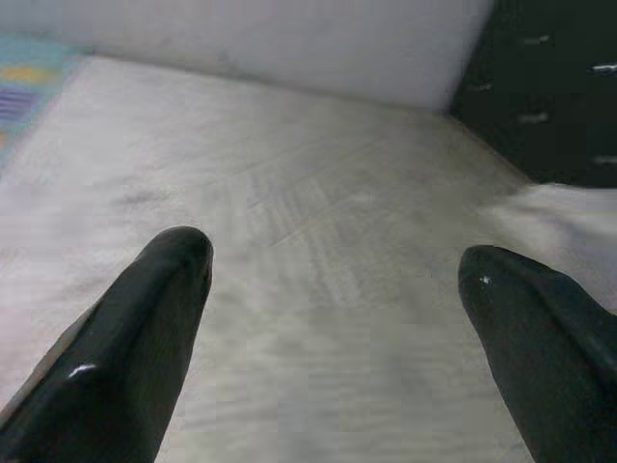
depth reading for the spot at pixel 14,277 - 47.4 cm
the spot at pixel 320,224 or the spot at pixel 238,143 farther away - the spot at pixel 238,143
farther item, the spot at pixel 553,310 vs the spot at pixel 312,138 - the spot at pixel 312,138
